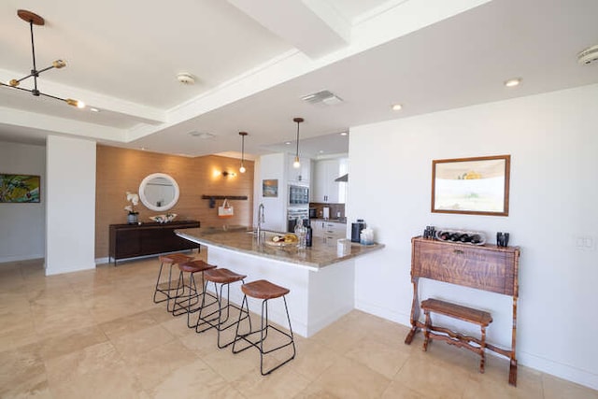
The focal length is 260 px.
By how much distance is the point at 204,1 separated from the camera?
1670 millimetres

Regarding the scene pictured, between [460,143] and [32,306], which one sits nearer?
[460,143]

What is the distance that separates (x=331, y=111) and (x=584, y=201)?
2393 mm

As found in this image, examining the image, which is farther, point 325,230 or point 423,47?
point 325,230

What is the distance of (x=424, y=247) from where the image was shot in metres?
2.68

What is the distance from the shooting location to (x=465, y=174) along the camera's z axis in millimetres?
2734

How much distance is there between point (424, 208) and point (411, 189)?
0.90 feet

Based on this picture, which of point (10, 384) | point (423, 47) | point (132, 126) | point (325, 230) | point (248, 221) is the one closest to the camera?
point (423, 47)

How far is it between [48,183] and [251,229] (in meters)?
3.71

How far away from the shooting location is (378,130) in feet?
11.0

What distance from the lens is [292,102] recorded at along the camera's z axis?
105 inches

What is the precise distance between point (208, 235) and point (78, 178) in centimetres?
325

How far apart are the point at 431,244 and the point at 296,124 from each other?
2.17 meters

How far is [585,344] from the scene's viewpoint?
218 cm

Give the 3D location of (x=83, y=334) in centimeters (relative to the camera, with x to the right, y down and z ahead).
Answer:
(-226, 142, 272)

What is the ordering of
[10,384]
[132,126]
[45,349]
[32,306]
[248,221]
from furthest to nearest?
[248,221] → [132,126] → [32,306] → [45,349] → [10,384]

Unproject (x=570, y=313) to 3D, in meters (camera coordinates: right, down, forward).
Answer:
(2.34, 0.98, 2.24)

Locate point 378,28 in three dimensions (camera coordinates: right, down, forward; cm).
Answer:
(51, -110, 167)

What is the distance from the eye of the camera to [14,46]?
7.45ft

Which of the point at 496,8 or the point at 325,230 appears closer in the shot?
the point at 496,8

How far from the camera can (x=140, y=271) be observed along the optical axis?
4988mm

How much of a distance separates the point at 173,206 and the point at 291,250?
16.0 feet

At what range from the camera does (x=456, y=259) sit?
248cm
